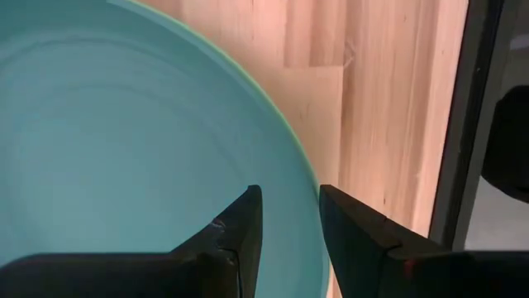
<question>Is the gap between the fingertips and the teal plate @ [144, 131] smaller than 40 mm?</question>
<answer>No</answer>
